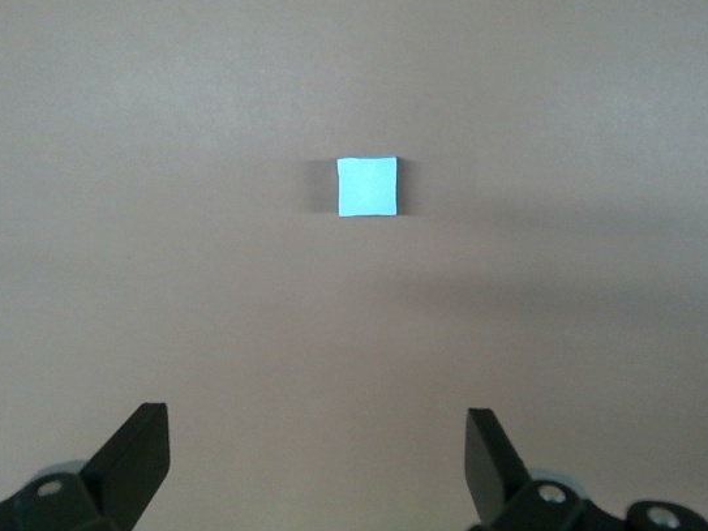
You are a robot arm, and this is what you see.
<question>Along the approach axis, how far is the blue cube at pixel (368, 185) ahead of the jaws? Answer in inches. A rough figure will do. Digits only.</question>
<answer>14</answer>
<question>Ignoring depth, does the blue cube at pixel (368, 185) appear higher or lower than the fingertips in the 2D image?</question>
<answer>higher</answer>
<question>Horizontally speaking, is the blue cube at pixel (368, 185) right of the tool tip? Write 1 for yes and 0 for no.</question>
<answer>1</answer>
